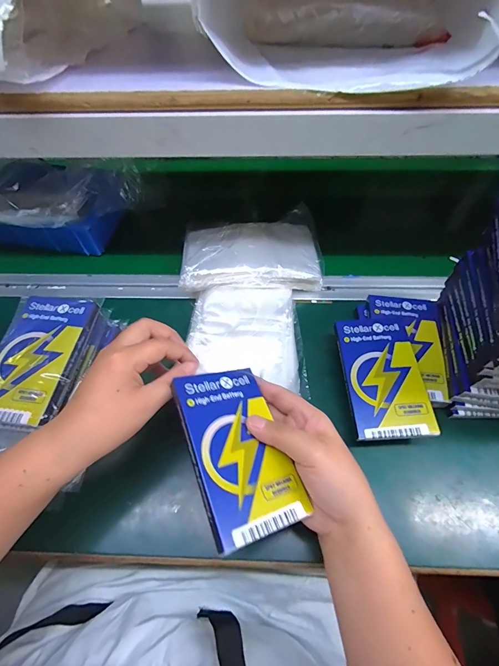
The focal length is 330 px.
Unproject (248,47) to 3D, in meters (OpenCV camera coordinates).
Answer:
(-0.001, -0.303, 0.351)

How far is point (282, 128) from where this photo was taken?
0.305 meters

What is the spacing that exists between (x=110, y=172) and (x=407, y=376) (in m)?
0.437

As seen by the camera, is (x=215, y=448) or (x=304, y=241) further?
(x=304, y=241)

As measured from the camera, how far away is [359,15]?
309mm

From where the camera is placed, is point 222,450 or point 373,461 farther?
point 373,461

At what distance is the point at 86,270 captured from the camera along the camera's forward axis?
0.507m

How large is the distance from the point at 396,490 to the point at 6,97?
0.512 meters

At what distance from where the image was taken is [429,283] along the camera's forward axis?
45.7 centimetres

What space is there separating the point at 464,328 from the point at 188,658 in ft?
1.311

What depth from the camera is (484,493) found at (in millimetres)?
318

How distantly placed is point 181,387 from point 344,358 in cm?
18.3

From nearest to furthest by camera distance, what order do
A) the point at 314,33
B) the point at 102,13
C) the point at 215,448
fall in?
the point at 215,448 < the point at 314,33 < the point at 102,13

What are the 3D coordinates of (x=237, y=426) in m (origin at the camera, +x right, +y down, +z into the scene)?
(-0.010, 0.078, 0.274)

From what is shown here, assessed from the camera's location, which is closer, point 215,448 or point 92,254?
point 215,448

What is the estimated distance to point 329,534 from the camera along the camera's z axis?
0.249 metres

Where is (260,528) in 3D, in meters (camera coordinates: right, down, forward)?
(0.008, 0.137, 0.231)

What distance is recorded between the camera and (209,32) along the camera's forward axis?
10.50 inches

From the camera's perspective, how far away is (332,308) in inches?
17.53

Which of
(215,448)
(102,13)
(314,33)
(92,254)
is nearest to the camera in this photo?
(215,448)

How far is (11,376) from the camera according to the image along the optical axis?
31.2 cm

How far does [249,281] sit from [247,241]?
63 millimetres

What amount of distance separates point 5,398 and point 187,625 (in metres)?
0.270
